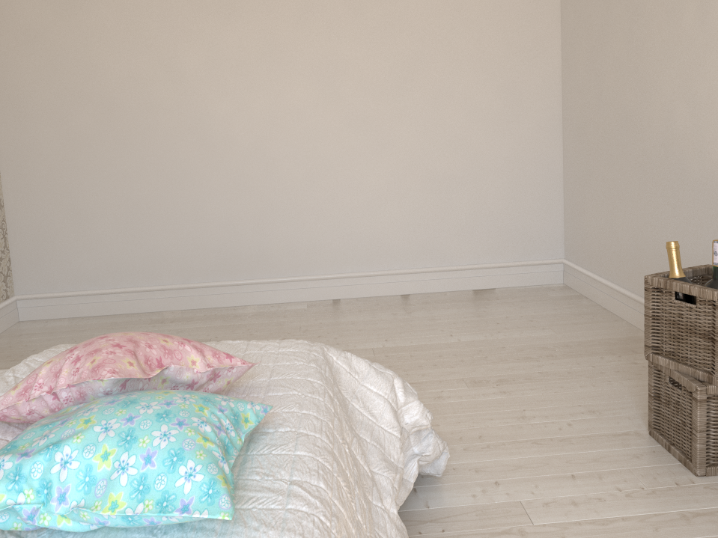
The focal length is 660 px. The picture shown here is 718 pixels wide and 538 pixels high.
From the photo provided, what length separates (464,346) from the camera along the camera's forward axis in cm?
312

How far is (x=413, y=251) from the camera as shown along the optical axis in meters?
4.06

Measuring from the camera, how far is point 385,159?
3934 mm

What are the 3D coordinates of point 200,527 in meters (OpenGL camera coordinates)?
(-0.22, -0.35, -0.93)

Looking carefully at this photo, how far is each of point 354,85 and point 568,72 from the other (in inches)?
49.7

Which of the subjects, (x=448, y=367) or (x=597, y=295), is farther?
(x=597, y=295)

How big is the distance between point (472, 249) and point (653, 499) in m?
2.37

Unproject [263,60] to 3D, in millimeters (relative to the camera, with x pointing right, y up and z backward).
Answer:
(-560, 1217, -3761)

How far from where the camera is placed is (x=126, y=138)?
12.5 feet

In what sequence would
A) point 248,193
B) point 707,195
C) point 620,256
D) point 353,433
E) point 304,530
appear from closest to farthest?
point 304,530
point 353,433
point 707,195
point 620,256
point 248,193

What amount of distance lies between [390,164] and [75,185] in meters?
1.85

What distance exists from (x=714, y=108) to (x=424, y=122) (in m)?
1.75

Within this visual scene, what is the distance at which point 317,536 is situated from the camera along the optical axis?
929 millimetres

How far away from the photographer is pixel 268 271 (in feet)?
13.2

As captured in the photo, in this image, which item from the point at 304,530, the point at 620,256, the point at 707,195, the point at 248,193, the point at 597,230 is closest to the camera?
the point at 304,530

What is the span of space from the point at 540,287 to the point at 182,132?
236 cm

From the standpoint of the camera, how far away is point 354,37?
377cm

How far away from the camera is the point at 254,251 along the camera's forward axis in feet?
13.1

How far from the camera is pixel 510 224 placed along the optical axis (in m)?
4.07

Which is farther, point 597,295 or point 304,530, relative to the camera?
point 597,295

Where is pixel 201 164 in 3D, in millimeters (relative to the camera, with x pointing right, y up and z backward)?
(-934, 614, -3861)

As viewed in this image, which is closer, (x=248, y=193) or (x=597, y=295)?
(x=597, y=295)

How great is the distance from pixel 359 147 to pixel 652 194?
166 cm
